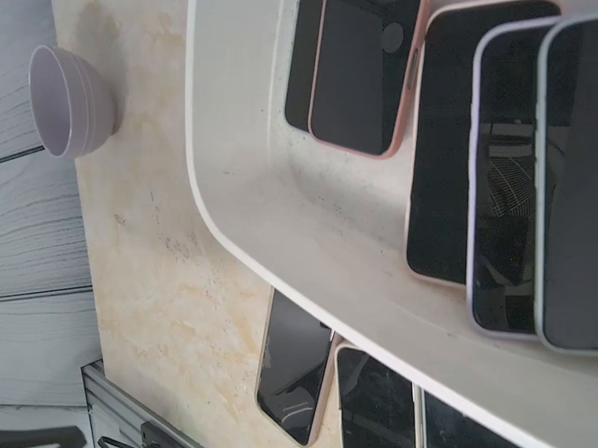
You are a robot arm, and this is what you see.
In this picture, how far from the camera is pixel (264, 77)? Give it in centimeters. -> 32.6 cm
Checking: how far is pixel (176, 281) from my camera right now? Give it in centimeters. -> 49.7 cm
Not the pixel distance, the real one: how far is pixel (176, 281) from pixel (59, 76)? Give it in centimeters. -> 26.2 cm
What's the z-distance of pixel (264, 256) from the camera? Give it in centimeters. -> 27.2 cm
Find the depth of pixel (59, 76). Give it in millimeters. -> 501 mm
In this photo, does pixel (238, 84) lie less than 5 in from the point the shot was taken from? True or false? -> false
